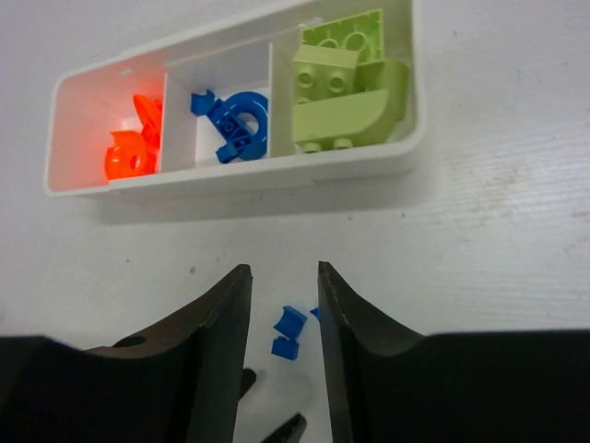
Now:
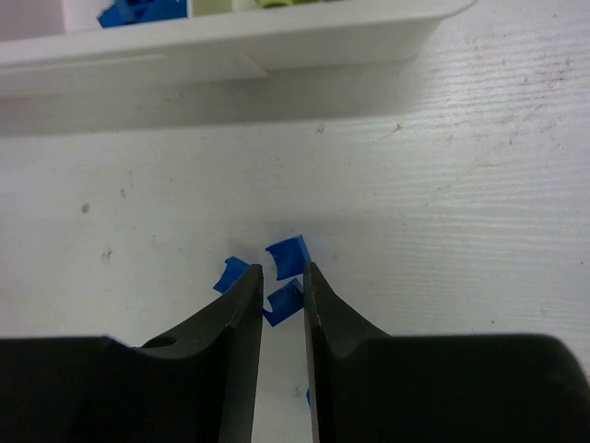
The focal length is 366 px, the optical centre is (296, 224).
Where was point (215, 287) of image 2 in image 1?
[275, 328]
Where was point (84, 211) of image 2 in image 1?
[191, 272]
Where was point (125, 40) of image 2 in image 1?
[233, 170]
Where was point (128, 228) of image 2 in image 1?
hidden
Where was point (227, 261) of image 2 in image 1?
[284, 308]
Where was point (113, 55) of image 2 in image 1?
[226, 177]
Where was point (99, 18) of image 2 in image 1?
[216, 152]
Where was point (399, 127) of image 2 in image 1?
[403, 215]
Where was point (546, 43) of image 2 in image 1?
[498, 160]
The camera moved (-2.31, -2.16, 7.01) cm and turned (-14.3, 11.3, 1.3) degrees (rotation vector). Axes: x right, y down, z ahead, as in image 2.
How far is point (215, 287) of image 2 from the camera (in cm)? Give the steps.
In image 1: (275, 328)
Lens distortion: small
Corrected for the turn = (275, 328) rotated by (14.3, -11.3, -1.3) degrees = (204, 237)
Disparity in y = 237 - 287 = -50 px
Pixels from centre = 237 - 224 = 13 px
Depth = (focal length * move down - pixels from centre * move ahead) / disparity = (366 * (-2.16) - 13 * 7.01) / (-50) = (-790.56 - 91.13) / (-50) = -881.69 / (-50) = 17.6 cm
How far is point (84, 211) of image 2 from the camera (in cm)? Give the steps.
In image 1: (191, 272)
Lens distortion: small
Corrected for the turn = (191, 272) rotated by (14.3, -11.3, -1.3) degrees = (107, 183)
Disparity in y = 183 - 211 = -28 px
Pixels from centre = 183 - 224 = -41 px
Depth = (focal length * move down - pixels from centre * move ahead) / disparity = (366 * (-2.16) - (-41) * 7.01) / (-28) = (-790.56 - (-287.41)) / (-28) = -503.15 / (-28) = 18.0 cm
